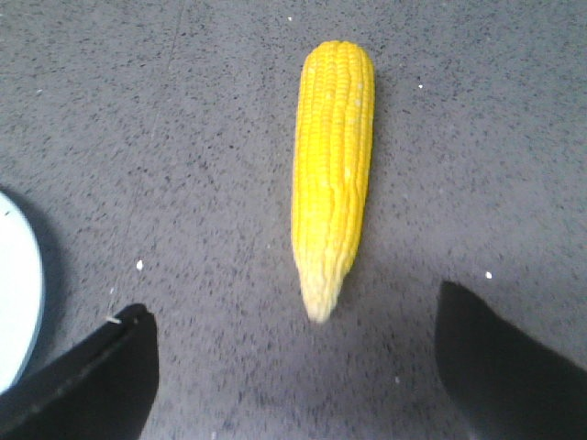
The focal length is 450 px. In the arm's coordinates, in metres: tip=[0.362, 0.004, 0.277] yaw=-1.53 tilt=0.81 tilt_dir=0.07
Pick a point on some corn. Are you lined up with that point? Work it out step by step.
Corn: at (337, 84)
Going straight down, the gripper lands at: (312, 386)
Offset right in the picture ≈ 0.023 m
Offset up in the picture ≈ 0.175 m
Picture right, in the arm's axes = (cos(yaw), sin(yaw)) = (cos(-1.53), sin(-1.53)) = (0.041, -0.999)
Picture up, in the arm's axes = (-sin(yaw), cos(yaw)) = (0.999, 0.041)
Move = offset right × picture right + offset up × picture up = 0.023 × (0.041, -0.999) + 0.175 × (0.999, 0.041) = (0.176, -0.016) m
Goal = tip + move = (0.362, 0.004) + (0.176, -0.016) = (0.538, -0.012) m
Distance to move = √(0.176² + (-0.016)²) = 0.177 m
Lined up (within 0.02 m)? 0.177 ≥ 0.02, so no
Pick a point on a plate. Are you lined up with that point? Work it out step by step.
Plate: at (21, 266)
Going straight down, the gripper lands at: (312, 386)
Offset right in the picture ≈ -0.177 m
Offset up in the picture ≈ 0.072 m
Picture right, in the arm's axes = (cos(yaw), sin(yaw)) = (cos(-1.53), sin(-1.53)) = (0.041, -0.999)
Picture up, in the arm's axes = (-sin(yaw), cos(yaw)) = (0.999, 0.041)
Move = offset right × picture right + offset up × picture up = -0.177 × (0.041, -0.999) + 0.072 × (0.999, 0.041) = (0.065, 0.180) m
Goal = tip + move = (0.362, 0.004) + (0.065, 0.180) = (0.427, 0.184) m
Distance to move = √(0.065² + 0.180²) = 0.191 m
Lined up (within 0.02 m)? 0.191 ≥ 0.02, so no
